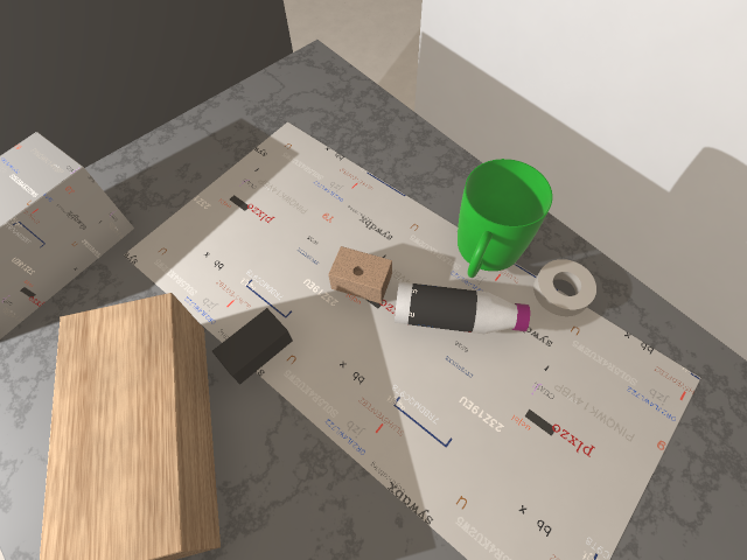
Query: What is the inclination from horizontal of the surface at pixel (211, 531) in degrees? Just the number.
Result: 90
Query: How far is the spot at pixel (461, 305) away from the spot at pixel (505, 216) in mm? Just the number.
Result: 161
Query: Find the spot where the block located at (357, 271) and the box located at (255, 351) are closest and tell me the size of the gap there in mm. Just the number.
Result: 75
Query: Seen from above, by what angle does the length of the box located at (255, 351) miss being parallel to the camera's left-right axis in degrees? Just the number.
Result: 43
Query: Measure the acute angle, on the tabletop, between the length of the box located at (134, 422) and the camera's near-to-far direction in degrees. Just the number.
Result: 12
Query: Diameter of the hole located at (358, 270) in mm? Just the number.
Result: 13
